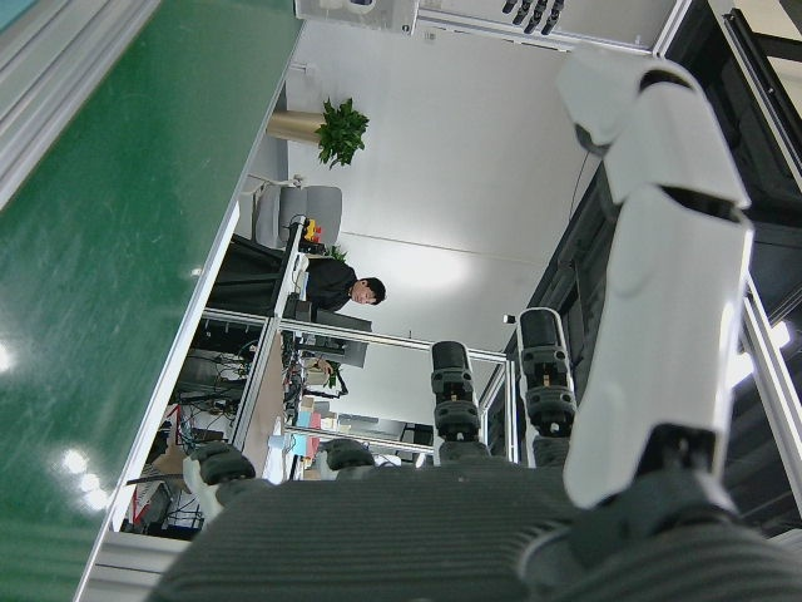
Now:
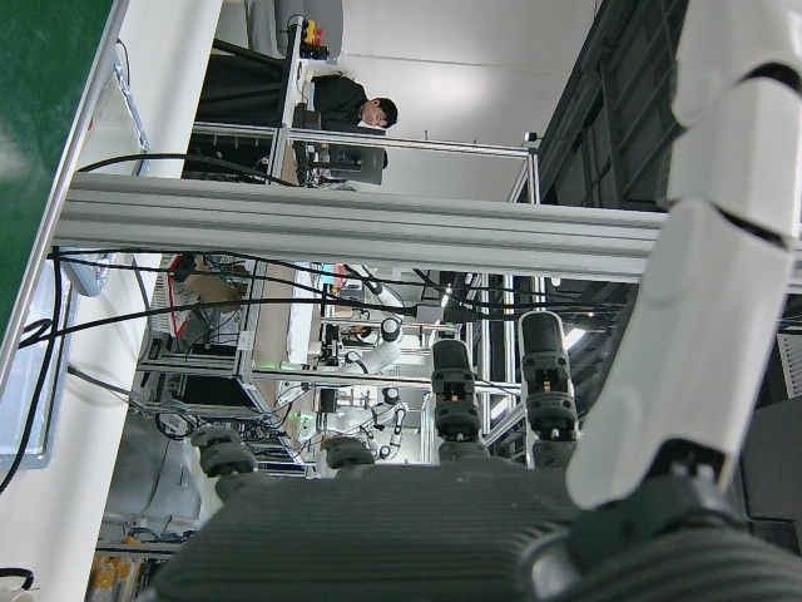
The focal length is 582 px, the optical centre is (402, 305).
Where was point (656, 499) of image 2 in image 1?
on the gripper
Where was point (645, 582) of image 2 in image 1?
on the gripper
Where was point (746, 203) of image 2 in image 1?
moved
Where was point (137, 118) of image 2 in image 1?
hidden
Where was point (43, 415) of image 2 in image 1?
out of view
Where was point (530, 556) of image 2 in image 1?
on the gripper
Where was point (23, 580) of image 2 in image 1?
out of view
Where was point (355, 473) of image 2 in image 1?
on the gripper
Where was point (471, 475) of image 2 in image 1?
on the gripper
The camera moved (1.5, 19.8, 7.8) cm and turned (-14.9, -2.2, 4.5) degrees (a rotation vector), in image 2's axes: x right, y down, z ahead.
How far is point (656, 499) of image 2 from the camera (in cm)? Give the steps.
Same point in image 1: it moves with the camera, so can't triangulate
Depth by eye ≈ 8.8 cm
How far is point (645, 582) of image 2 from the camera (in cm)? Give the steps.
Same point in image 1: it moves with the camera, so can't triangulate
Depth by eye ≈ 8.3 cm
